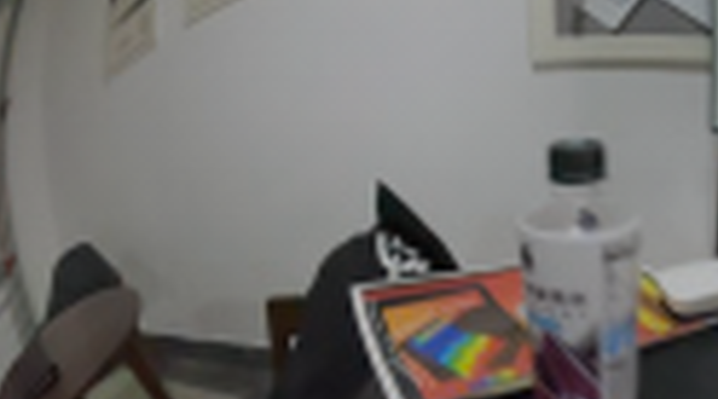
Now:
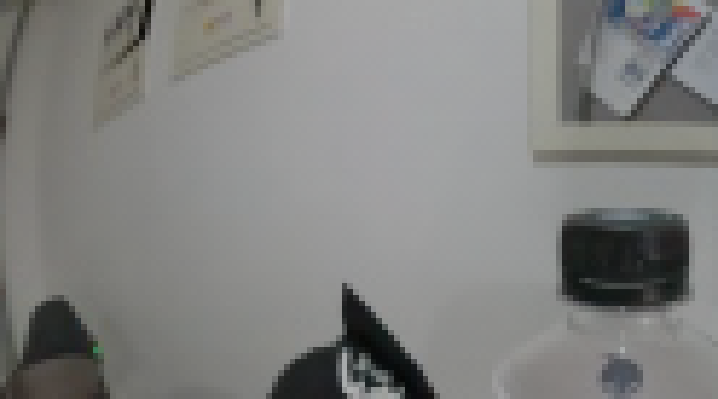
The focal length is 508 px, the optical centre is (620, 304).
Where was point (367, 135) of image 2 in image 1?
[380, 55]
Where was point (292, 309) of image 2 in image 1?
[314, 215]
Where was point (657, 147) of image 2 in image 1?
[642, 56]
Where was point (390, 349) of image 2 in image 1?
[418, 230]
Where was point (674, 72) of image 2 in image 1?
out of view
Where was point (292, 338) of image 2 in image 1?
[314, 242]
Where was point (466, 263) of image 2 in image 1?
[473, 162]
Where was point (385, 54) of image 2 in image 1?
out of view
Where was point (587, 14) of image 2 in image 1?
out of view
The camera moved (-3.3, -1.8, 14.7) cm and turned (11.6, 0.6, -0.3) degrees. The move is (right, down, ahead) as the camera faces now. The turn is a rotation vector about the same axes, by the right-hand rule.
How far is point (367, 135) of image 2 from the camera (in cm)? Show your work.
Match in image 1: (380, 55)
Lens distortion: too large to triangulate
Depth by eye ~ 104.0 cm
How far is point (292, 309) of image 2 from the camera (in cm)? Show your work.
Match in image 1: (314, 215)
Lens distortion: too large to triangulate
Depth by eye ~ 118.1 cm
